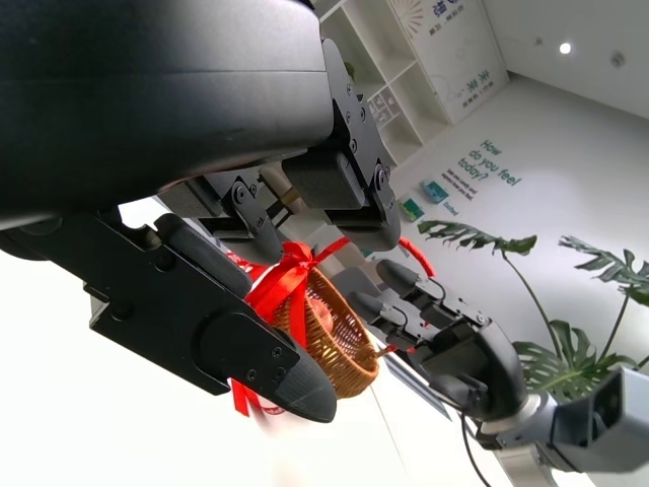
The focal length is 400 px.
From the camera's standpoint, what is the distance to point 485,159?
3.656 m

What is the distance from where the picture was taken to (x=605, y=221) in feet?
9.025

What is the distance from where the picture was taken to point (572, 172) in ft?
10.126

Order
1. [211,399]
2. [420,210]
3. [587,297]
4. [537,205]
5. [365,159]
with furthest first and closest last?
[420,210]
[537,205]
[587,297]
[211,399]
[365,159]

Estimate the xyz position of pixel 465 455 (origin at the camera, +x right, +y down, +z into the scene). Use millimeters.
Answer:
(313, 487, 918)

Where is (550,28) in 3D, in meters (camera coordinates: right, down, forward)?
(1.755, -1.713, 3.172)

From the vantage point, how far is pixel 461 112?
4164mm

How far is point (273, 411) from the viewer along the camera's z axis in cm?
40.7

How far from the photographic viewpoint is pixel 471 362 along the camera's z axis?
0.336m

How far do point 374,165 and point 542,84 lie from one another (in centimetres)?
439.0

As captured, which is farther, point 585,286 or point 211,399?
point 585,286

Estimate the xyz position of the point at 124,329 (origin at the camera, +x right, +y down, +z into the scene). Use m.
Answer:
(-0.042, 0.018, 0.082)

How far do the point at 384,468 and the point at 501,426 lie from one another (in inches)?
9.83

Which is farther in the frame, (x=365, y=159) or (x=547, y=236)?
(x=547, y=236)

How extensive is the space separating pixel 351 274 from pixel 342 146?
2929mm

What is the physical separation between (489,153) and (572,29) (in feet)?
3.599

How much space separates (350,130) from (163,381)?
0.278 meters

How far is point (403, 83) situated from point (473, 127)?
0.837 meters

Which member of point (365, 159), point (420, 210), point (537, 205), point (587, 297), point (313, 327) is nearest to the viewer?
point (365, 159)

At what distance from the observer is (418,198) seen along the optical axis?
151.89 inches

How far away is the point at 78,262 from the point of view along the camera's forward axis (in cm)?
7.4

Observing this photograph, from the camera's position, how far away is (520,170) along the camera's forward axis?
3.366m

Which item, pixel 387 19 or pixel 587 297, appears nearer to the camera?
pixel 587 297
